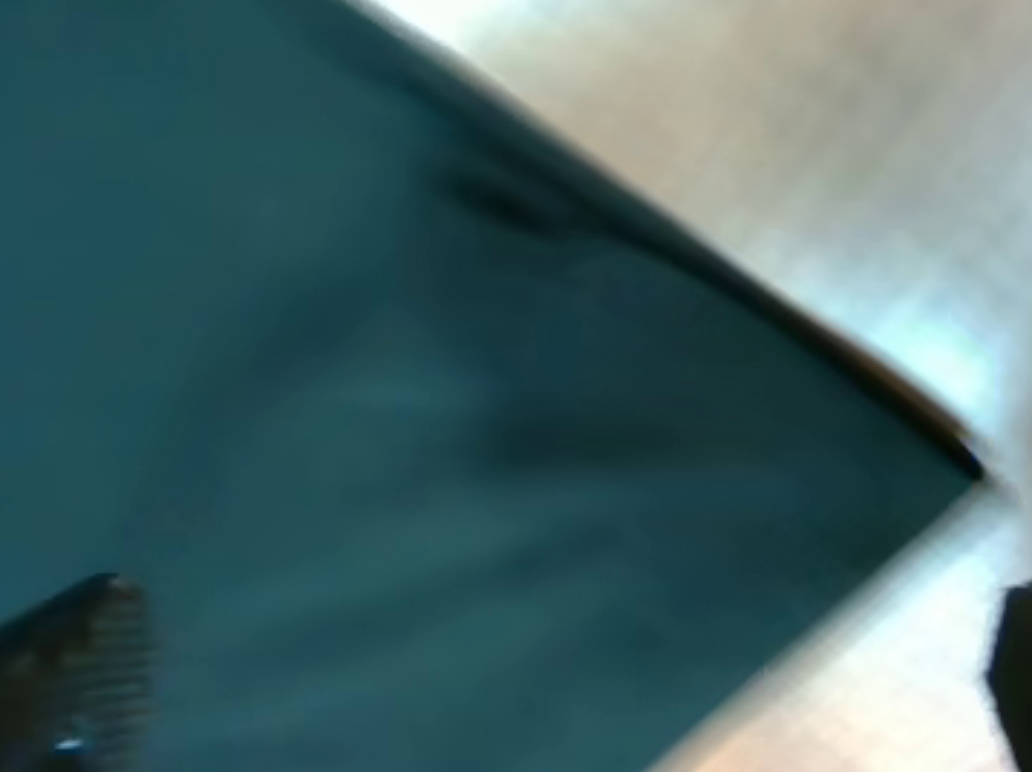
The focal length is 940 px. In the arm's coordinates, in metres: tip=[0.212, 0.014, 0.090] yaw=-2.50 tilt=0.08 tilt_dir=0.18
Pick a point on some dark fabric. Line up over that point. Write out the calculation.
Dark fabric: at (154, 301)
Going straight down, the gripper lands at: (611, 263)
Error right in the image ≈ -0.100 m
Error up in the image ≈ -0.013 m
Image right, in the arm's axes = (cos(yaw), sin(yaw)) = (cos(-2.50), sin(-2.50)) = (-0.801, -0.598)
Image up, in the arm's axes = (-sin(yaw), cos(yaw)) = (0.598, -0.801)
Move = error right × image right + error up × image up = -0.100 × (-0.801, -0.598) + (-0.013) × (0.598, -0.801) = (0.072, 0.070) m
Target = tip + move = (0.212, 0.014) + (0.072, 0.070) = (0.284, 0.084) m
Length of the move = √(0.072² + 0.070²) = 0.100 m
Lined up before moving (within 0.02 m)? 0.100 ≥ 0.02, so no
